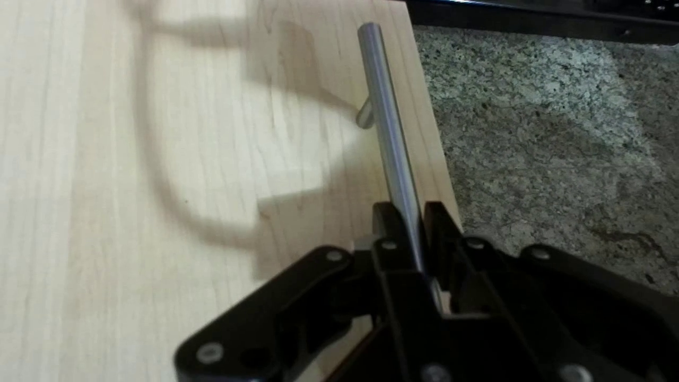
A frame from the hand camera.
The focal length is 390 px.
Question: Does the handle at (390, 127) sit beyond the 40 centimetres mark from the camera?
Answer: No.

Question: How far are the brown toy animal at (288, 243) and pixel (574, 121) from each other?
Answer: This image doesn't seem to have a brown toy animal in it.

Question: How much distance lies between pixel (126, 127) and pixel (368, 48), point to point?
Answer: Roughly 11.7 centimetres.

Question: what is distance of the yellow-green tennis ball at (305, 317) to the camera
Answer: There isn't a yellow-green tennis ball in this view.

